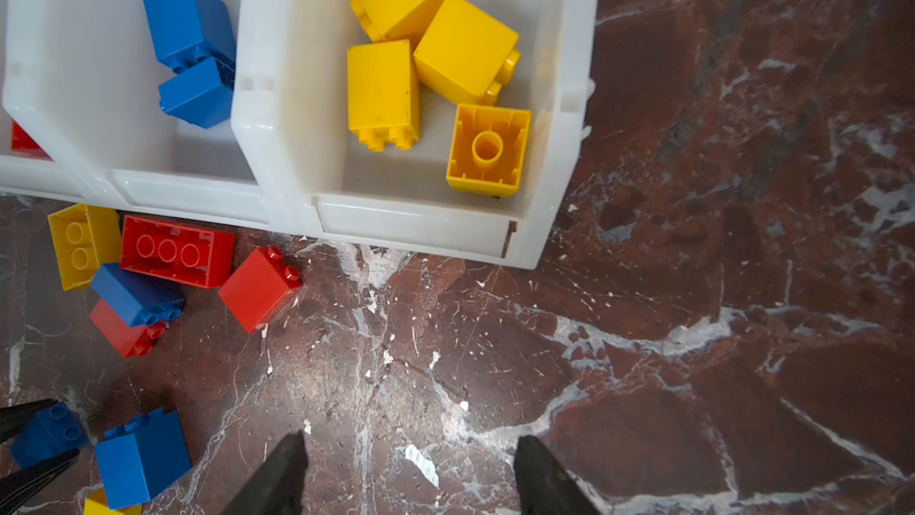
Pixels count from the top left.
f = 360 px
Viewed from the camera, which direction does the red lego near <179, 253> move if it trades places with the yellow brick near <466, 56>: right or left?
right
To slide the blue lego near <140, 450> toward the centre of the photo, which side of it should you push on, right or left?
left
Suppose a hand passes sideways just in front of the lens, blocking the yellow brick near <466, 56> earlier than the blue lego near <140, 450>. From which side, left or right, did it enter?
right
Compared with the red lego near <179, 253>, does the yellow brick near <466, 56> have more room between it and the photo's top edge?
no
